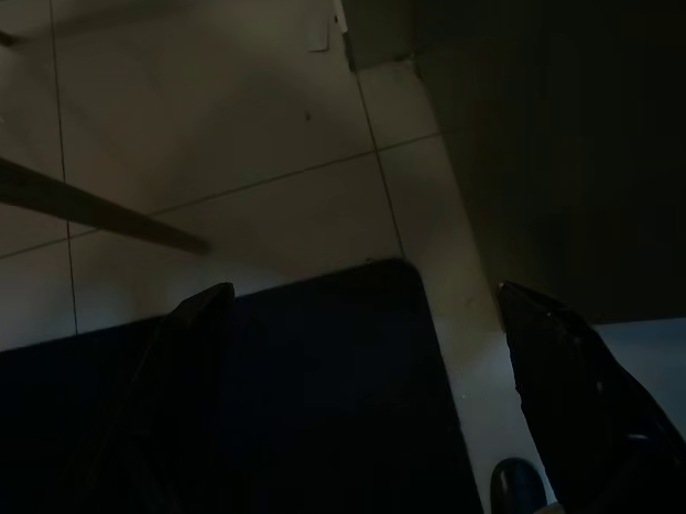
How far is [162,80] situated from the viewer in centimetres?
83.2

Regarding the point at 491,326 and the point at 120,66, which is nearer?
the point at 491,326

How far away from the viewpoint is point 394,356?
0.64 metres

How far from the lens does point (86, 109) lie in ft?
2.73

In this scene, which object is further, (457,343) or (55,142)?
(55,142)

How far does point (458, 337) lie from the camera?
2.101 ft

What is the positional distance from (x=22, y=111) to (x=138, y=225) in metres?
0.51

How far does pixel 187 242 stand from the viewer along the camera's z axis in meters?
0.70

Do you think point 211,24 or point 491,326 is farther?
point 211,24

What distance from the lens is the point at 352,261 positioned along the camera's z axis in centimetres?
68.8

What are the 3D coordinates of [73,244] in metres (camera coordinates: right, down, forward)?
(-0.488, -0.022, 0.785)

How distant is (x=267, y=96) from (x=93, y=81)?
0.35 meters

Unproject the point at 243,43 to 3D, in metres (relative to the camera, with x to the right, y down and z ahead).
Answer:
(-0.188, -0.405, 0.827)

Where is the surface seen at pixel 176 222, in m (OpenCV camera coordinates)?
(-0.295, -0.061, 0.777)

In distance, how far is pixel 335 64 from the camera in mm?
779

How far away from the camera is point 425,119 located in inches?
28.33

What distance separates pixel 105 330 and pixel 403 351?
0.50 meters

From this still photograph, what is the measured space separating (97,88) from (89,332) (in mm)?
468

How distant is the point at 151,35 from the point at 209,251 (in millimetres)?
460

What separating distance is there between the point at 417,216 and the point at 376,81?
25.3 centimetres

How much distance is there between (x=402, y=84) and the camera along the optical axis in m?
0.74
